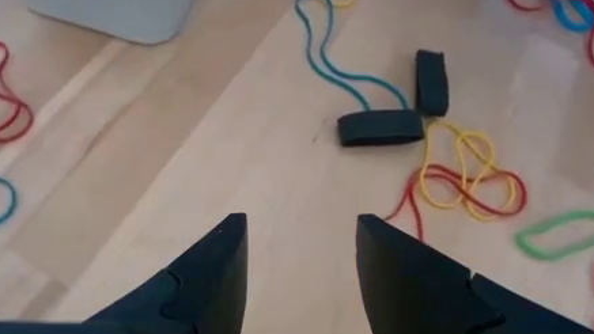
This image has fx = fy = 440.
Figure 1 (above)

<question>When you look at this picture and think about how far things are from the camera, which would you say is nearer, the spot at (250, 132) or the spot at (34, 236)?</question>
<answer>The spot at (34, 236)</answer>
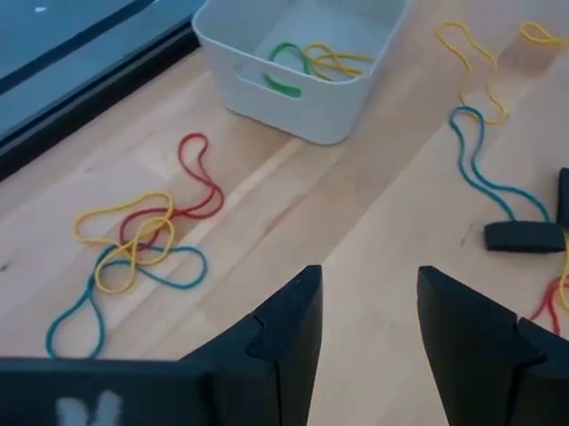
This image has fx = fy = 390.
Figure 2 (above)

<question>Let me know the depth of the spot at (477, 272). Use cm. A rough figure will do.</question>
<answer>Approx. 28 centimeters</answer>
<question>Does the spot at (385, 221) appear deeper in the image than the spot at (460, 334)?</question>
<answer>Yep</answer>
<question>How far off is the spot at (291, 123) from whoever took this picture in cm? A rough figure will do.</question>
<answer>Approx. 33 centimeters</answer>
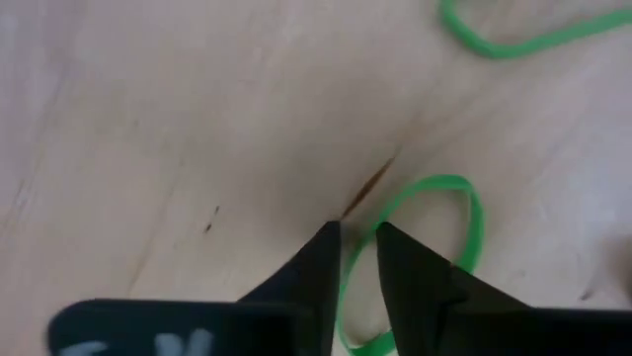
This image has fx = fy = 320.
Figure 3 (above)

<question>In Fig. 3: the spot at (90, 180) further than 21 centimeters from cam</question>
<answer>Nope</answer>
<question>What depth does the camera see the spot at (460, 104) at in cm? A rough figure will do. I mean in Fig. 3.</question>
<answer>Approx. 9 centimeters</answer>
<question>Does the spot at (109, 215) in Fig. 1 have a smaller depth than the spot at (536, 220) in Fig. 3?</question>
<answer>Nope</answer>
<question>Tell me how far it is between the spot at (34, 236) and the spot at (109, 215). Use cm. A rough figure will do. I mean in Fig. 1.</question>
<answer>Approx. 4 centimeters</answer>
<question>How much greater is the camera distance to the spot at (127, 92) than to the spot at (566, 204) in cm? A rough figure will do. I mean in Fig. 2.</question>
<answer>Approx. 8 centimeters</answer>
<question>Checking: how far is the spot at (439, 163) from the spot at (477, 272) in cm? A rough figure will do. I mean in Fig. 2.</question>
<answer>Approx. 10 centimeters</answer>
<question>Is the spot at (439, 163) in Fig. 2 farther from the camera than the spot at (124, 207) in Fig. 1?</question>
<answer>Yep</answer>
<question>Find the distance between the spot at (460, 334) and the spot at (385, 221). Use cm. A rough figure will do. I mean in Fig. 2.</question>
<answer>Approx. 23 centimeters</answer>
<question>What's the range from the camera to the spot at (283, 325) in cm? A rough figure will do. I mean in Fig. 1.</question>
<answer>Approx. 26 centimeters</answer>
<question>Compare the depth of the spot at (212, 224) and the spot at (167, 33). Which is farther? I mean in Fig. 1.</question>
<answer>The spot at (167, 33)</answer>
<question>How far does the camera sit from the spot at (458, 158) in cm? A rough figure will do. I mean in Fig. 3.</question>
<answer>Approx. 9 centimeters</answer>
